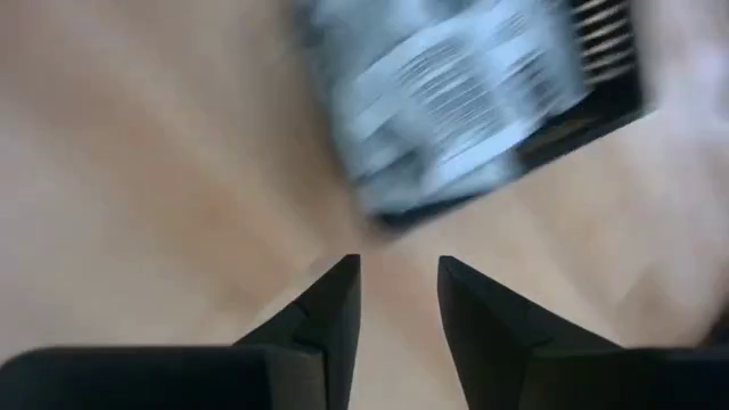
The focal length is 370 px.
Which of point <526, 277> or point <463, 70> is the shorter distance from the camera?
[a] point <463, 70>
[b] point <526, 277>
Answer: a
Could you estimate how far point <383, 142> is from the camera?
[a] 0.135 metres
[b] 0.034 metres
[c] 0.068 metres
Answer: a
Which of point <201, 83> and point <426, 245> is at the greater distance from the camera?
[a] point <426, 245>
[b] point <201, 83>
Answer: a
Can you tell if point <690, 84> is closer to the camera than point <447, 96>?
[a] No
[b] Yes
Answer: a
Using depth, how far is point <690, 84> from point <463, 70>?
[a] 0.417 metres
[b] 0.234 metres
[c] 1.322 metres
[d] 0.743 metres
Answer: b
